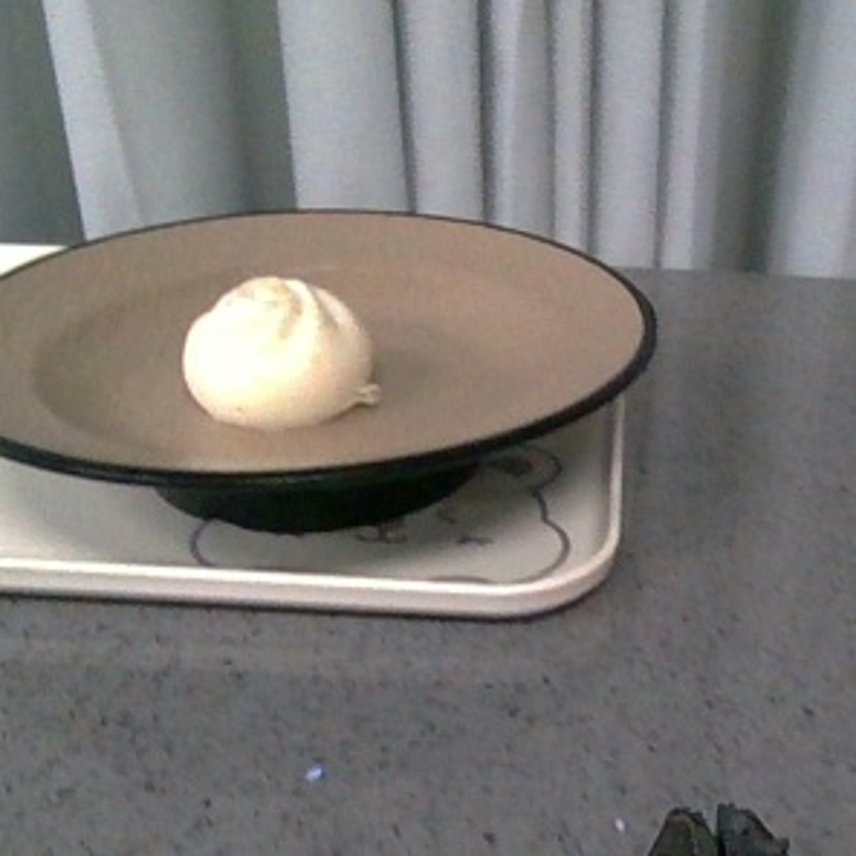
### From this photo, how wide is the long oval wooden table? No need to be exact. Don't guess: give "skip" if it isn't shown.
skip

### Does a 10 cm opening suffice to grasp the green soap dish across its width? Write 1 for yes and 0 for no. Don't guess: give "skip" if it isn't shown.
skip

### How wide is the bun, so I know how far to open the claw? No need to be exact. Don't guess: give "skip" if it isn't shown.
6 cm.

